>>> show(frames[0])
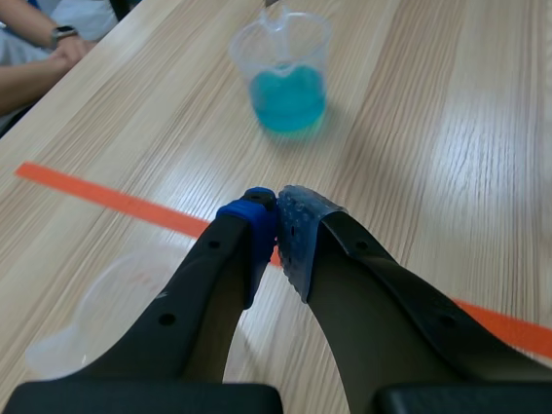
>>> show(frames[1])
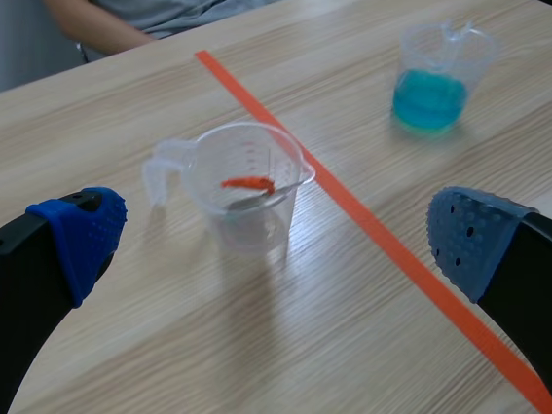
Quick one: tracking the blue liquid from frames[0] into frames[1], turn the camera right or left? Right
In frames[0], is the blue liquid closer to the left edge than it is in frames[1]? Yes
